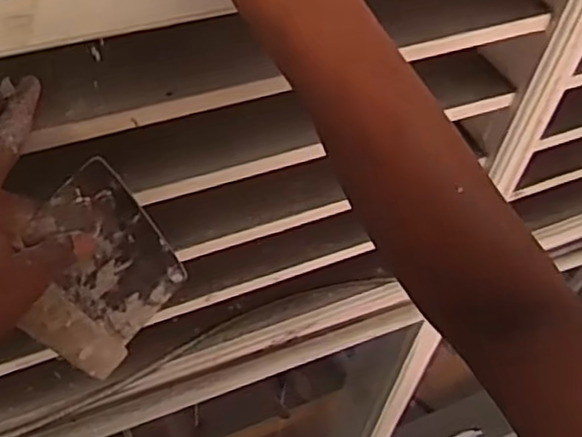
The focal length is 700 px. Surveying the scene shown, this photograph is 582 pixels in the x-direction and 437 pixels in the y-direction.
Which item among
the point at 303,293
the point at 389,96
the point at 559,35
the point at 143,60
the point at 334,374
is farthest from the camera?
the point at 334,374

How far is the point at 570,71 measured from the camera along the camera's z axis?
2.062ft

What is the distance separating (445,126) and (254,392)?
105.0cm

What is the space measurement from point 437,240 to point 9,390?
1.645ft

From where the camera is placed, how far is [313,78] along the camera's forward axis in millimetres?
349

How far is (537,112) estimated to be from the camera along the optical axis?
0.663m

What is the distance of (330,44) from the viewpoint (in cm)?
34.2

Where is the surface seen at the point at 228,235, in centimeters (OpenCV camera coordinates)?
(-5.6, 1.5, 61.8)

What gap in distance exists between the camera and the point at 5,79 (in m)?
0.465

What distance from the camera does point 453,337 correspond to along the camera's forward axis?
16.53 inches

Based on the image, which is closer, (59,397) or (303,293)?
(59,397)

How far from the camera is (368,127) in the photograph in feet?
1.182

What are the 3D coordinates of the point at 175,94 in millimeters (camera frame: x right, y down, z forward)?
(-79, -85, 476)

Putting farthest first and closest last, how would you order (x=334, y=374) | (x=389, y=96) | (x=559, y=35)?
(x=334, y=374)
(x=559, y=35)
(x=389, y=96)

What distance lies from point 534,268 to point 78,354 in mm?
324

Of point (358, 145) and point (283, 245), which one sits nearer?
point (358, 145)

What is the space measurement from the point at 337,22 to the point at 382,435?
119.5 centimetres

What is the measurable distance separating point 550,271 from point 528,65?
298 millimetres

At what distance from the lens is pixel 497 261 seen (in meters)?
0.384

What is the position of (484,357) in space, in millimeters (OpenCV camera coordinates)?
(112, 80, 404)

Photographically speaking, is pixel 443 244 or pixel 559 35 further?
pixel 559 35

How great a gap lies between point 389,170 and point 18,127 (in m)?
0.229

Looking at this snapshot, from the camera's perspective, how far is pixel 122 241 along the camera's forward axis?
1.605 feet
